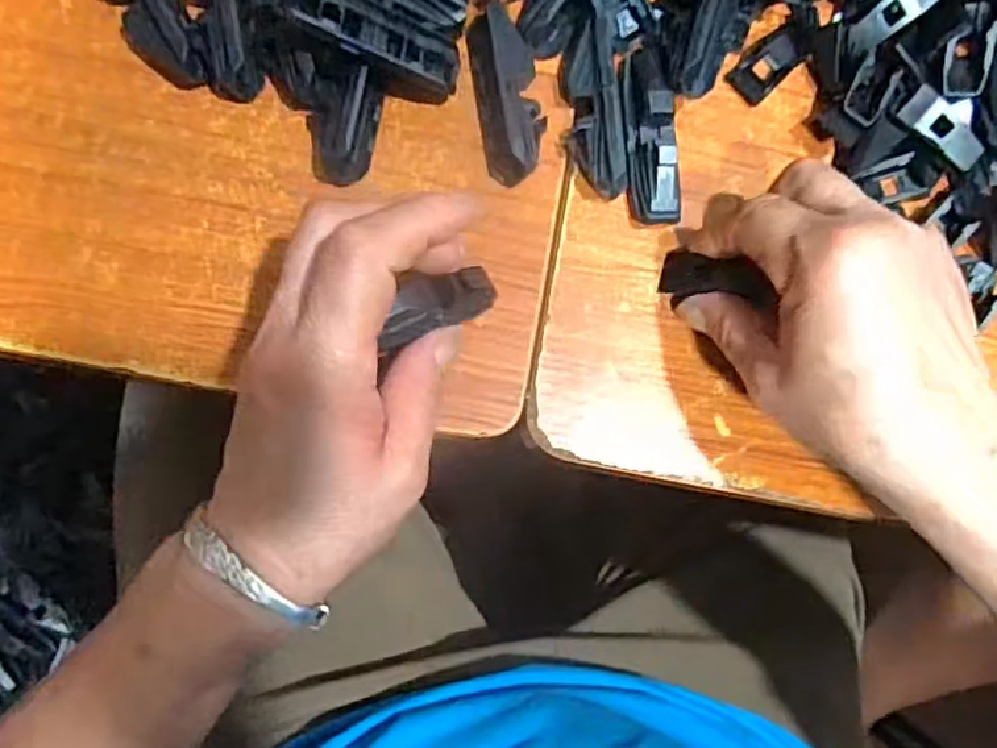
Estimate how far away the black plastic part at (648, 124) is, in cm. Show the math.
Edges: (647, 45), (655, 225)
Physical size ≈ 7.5 cm
Apparent size = √((655 − 647)² + (225 − 45)²) = 180 px
Focal length ≈ 790 px
Distance = focal length × physical size / apparent size = 790 × 7.5 / 180 = 32.9 cm
